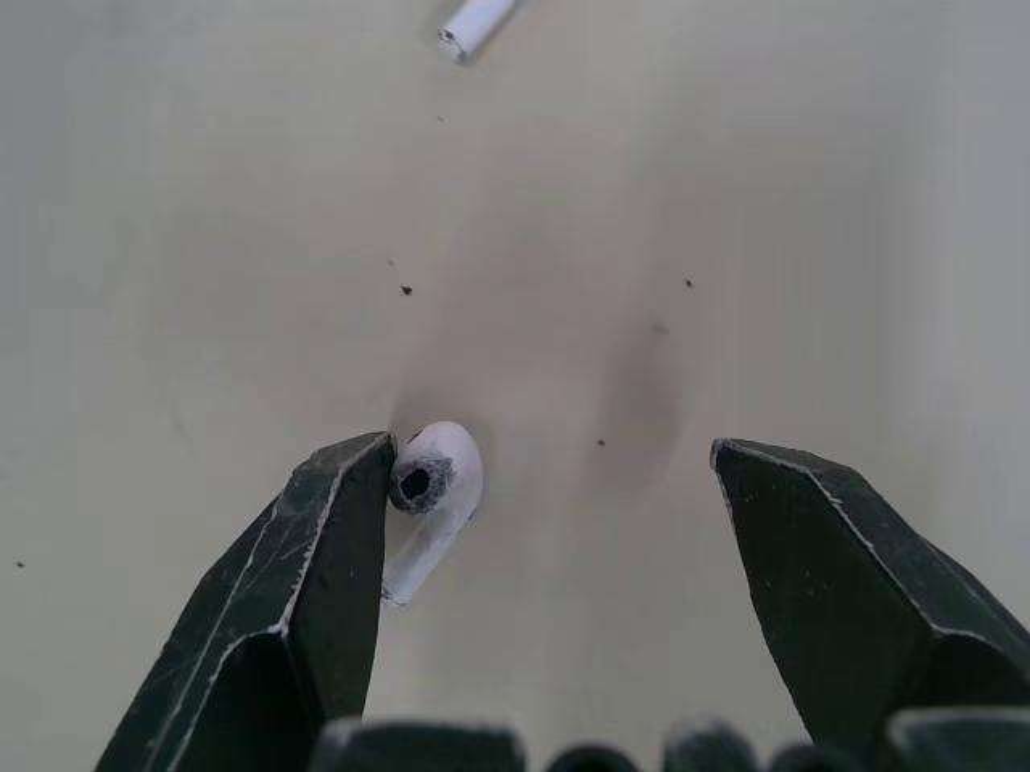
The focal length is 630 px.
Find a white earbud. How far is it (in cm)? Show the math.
Position in the image: (438, 470)
Edge pixels: (429, 574), (441, 422)
Size in the image = √((441 - 429)² + (574 - 422)²) = 152 px
Actual size ≈ 2.6 cm
Distance = focal length · actual size / size in the image = 630 · 2.6 / 152 = 10.8 cm
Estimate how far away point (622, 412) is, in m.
0.113
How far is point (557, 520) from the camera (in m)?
0.112
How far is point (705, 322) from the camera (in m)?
0.115
